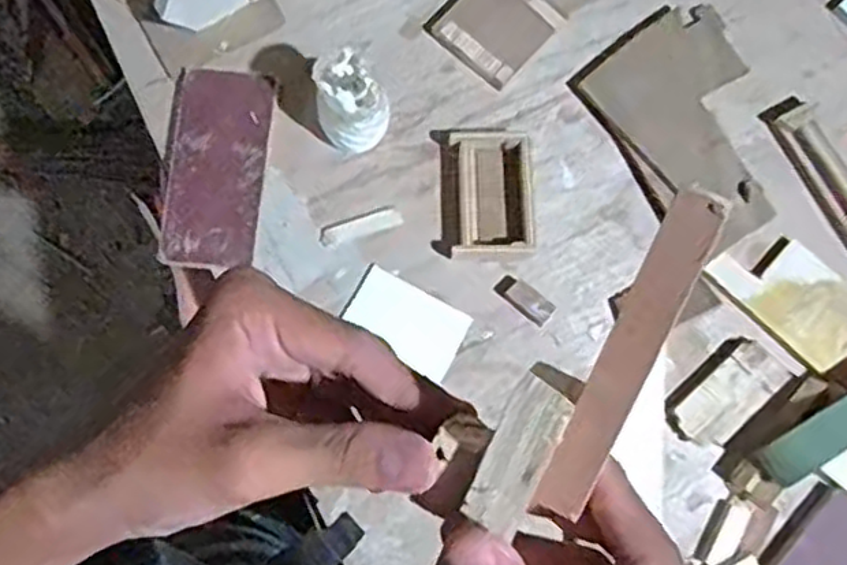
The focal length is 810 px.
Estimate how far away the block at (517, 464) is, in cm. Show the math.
Edges: (550, 373), (478, 523)
Real span ~ 5.0 cm
Span in pixels = sqrt((550 - 478)**2 + (523 - 373)**2) = 166 px
Distance from the camera = focal length * real span / span in pixels = 810 * 5.0 / 166 = 24.4 cm
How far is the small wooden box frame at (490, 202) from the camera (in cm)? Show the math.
Edges: (484, 130), (484, 255)
Real span ~ 11.7 cm
Span in pixels = 255 - 130 = 125 px
Distance from the camera = focal length * real span / span in pixels = 810 * 11.7 / 125 = 75.8 cm
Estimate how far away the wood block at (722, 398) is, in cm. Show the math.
Edges: (678, 436), (768, 351)
Real span ~ 11.1 cm
Span in pixels = sqrt((768 - 678)**2 + (436 - 351)**2) = 124 px
Distance from the camera = focal length * real span / span in pixels = 810 * 11.1 / 124 = 72.5 cm
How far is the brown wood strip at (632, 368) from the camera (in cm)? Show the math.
Edges: (710, 192), (550, 511)
Real span ~ 10.4 cm
Span in pixels = sqrt((710 - 550)**2 + (511 - 192)**2) = 357 px
Distance from the camera = focal length * real span / span in pixels = 810 * 10.4 / 357 = 23.6 cm
